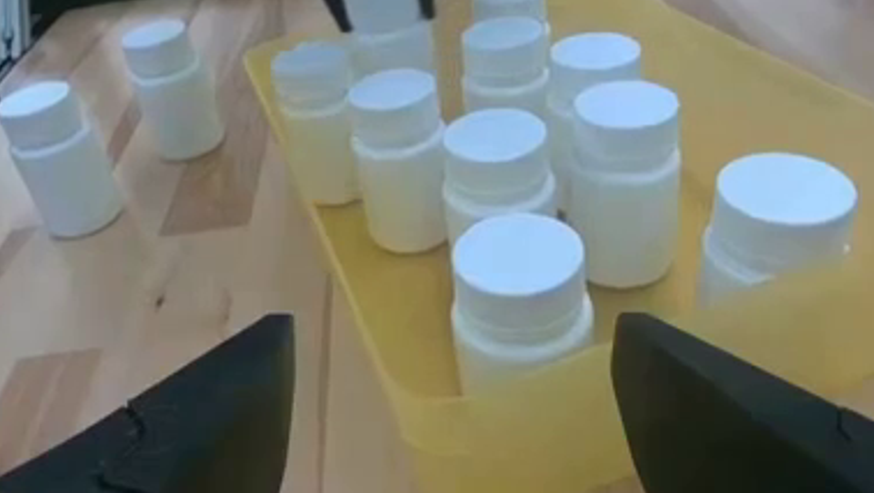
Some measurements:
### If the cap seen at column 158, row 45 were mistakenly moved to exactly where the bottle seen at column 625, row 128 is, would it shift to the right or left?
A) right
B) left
A

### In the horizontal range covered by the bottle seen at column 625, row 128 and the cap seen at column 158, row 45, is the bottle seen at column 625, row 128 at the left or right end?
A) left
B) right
B

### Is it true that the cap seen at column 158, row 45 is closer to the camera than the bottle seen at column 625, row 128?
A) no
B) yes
A

